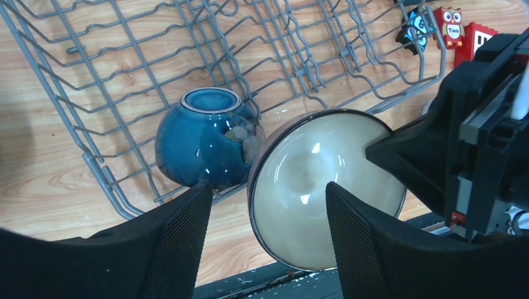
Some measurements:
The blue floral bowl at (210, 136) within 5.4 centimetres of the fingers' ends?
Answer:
No.
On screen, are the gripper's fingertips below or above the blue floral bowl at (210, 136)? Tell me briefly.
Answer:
The gripper's fingertips appear below the blue floral bowl at (210, 136) in the camera image.
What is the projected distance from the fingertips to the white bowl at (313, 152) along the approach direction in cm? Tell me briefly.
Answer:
Approximately 7.1 centimetres.
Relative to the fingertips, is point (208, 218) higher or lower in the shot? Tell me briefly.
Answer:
In the shot, point (208, 218) appears lower than the fingertips.
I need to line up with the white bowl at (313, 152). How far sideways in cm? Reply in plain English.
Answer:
Roughly 3.8 centimetres to the right for the white bowl at (313, 152).
